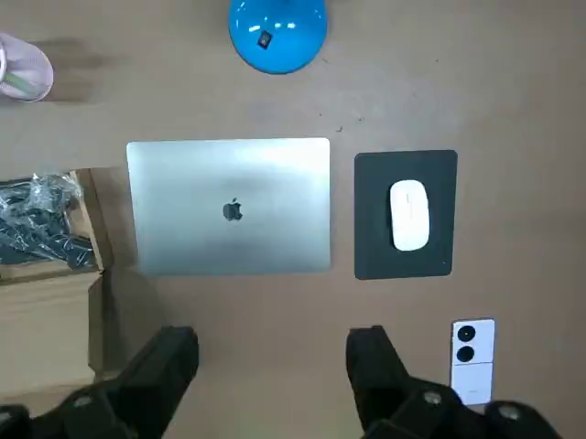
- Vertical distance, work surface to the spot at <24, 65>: 5.7 centimeters
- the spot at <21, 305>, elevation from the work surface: 4.8 centimeters
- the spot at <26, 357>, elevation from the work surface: 7.3 centimeters
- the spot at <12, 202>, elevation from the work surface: 4.2 centimeters
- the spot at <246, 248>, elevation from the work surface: 0.0 centimeters
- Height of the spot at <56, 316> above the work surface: 6.1 centimeters
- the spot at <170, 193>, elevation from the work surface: 0.0 centimeters
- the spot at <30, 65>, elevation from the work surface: 4.3 centimeters
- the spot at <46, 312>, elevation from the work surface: 5.6 centimeters
